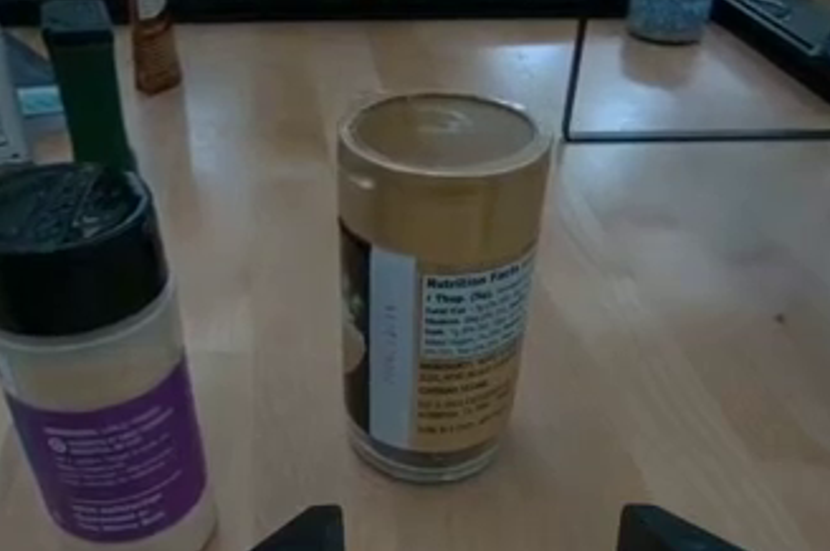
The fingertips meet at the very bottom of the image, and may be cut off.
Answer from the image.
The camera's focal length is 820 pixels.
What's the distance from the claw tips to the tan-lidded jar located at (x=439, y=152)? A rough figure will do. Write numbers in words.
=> Fourteen centimetres.
